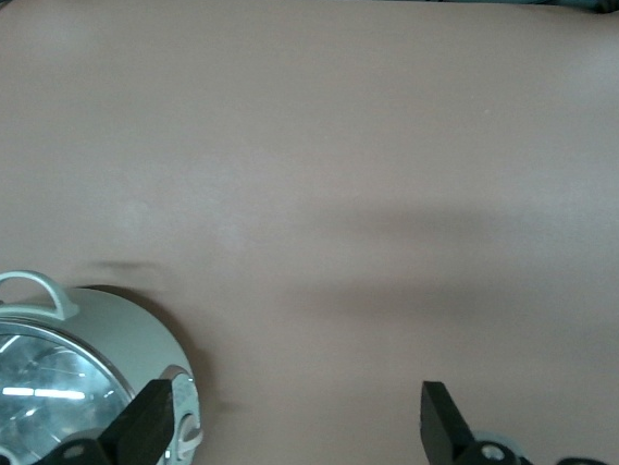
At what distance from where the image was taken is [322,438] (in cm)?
47.7

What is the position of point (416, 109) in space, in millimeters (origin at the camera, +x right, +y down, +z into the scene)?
(117, -134, 461)

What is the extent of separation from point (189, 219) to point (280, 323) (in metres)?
0.154

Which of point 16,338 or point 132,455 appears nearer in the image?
point 132,455

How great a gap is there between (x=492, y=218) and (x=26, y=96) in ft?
1.743

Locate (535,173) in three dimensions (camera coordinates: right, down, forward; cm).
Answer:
(25.1, -6.5, 45.8)

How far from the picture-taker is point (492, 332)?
0.466 meters

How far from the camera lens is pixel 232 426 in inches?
18.93

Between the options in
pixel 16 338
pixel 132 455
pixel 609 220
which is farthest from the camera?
pixel 609 220

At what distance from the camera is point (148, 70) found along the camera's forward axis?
1.540 feet

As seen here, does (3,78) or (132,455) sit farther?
(3,78)

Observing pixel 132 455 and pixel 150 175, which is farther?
pixel 150 175

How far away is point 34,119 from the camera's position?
0.475 meters

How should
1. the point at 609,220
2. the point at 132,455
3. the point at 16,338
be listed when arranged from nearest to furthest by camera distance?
the point at 132,455
the point at 16,338
the point at 609,220

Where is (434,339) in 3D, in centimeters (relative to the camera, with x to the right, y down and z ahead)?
(14.2, 12.1, 46.9)

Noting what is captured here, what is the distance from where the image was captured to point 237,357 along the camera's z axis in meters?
0.478

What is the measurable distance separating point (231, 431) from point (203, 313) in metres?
0.142

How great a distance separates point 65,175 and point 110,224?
2.87 inches

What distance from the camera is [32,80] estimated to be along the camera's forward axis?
474mm

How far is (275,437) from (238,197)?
277 millimetres

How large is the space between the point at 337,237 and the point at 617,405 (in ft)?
1.232

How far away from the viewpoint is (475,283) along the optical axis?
18.30 inches

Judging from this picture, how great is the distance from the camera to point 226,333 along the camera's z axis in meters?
0.477
